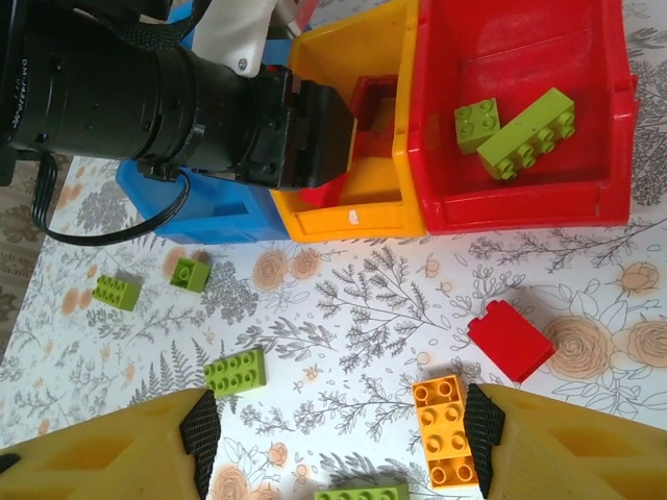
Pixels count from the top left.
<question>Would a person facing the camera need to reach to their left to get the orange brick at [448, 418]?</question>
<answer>Yes</answer>
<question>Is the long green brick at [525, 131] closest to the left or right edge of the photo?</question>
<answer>Right</answer>
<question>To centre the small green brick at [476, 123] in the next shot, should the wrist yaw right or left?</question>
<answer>Right</answer>
